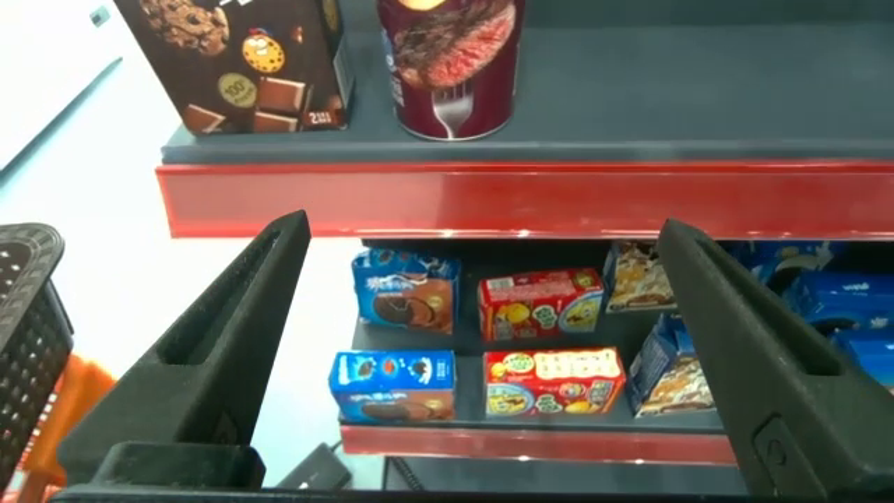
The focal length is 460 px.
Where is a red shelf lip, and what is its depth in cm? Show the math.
Pixel: (752, 200)
Edges: (525, 162), (525, 236)
Span in the image = 236 - 162 = 74 px
Physical span ≈ 3.9 cm
Depth = focal length · physical span / span in the image = 460 · 3.9 / 74 = 24.2 cm
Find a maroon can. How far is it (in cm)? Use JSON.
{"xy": [449, 37], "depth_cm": 19.9}
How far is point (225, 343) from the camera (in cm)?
8.2
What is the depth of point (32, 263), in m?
0.276
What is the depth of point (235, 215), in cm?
24.6
